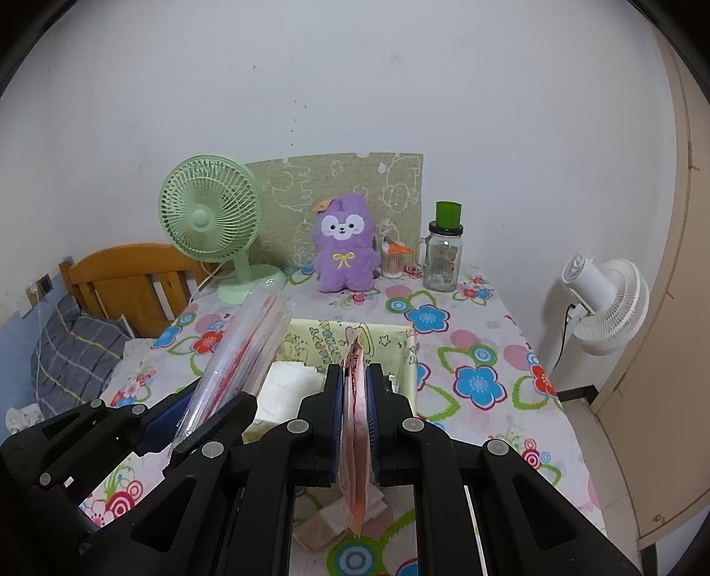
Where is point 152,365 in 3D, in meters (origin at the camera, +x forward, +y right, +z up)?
(0.385, -0.361, -0.112)

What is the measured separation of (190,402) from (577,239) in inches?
36.12

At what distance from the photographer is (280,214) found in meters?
0.635

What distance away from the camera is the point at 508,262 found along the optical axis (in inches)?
25.87

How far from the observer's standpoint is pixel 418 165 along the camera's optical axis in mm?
555

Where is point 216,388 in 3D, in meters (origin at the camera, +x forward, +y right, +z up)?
(0.110, -0.063, -0.039)

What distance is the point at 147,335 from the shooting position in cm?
83.8

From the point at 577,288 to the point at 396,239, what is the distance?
1.612 feet

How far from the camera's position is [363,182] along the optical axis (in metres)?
0.587

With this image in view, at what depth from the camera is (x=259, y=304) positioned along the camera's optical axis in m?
0.133

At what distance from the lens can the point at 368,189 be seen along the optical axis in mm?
595

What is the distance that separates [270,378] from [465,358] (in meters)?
0.283

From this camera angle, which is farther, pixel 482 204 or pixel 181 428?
pixel 482 204

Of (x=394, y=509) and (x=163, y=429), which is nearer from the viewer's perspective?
(x=163, y=429)

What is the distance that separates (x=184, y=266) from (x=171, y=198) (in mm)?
335

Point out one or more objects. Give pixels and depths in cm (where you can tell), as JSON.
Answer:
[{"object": "flowered cloth", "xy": [479, 381], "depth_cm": 34.5}, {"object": "flat pink packet", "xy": [349, 417], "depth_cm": 10.2}, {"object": "white fan", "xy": [604, 306]}]

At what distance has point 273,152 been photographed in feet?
1.815

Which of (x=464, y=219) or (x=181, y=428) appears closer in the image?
(x=181, y=428)
